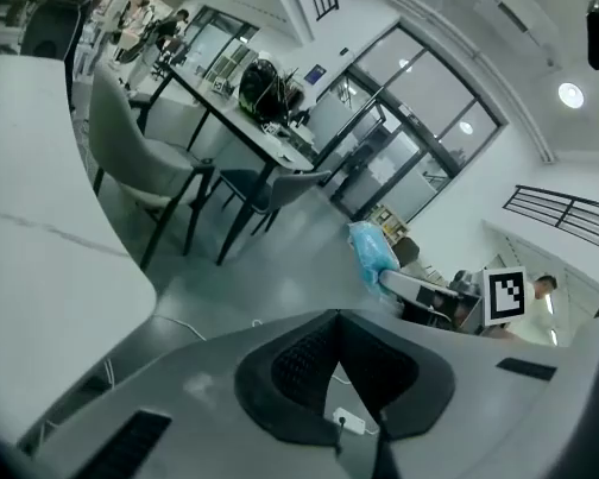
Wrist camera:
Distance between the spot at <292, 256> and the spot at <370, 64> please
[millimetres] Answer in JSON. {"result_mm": 4230}
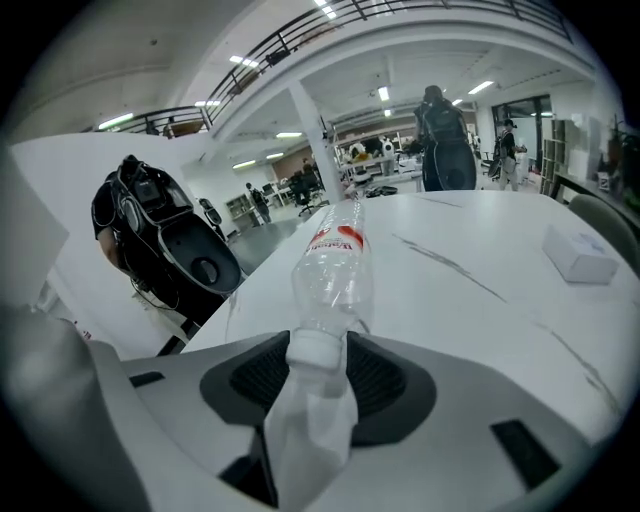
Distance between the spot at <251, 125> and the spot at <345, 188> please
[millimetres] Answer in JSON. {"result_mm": 2708}
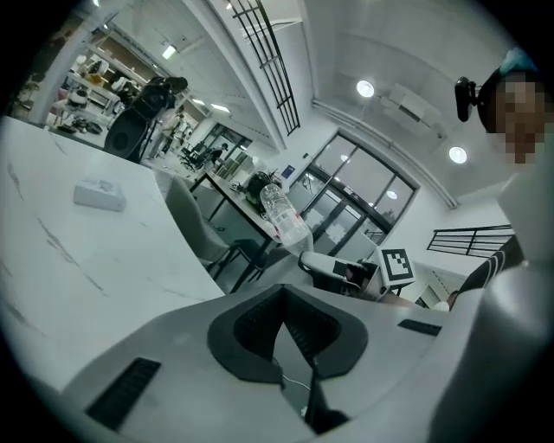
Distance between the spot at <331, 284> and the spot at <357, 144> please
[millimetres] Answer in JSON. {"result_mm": 5293}
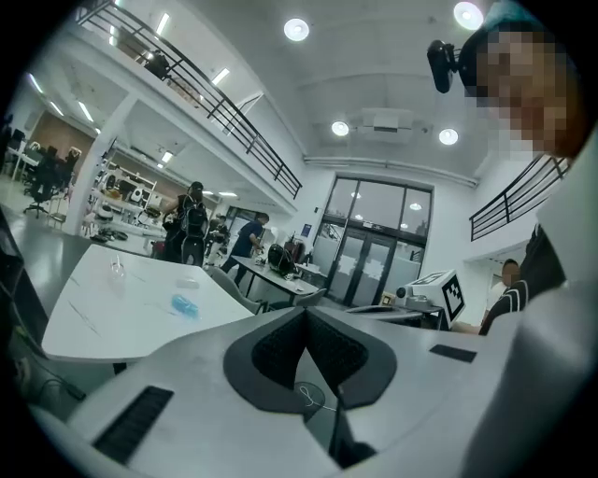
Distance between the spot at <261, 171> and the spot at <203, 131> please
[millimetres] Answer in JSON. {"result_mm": 1716}
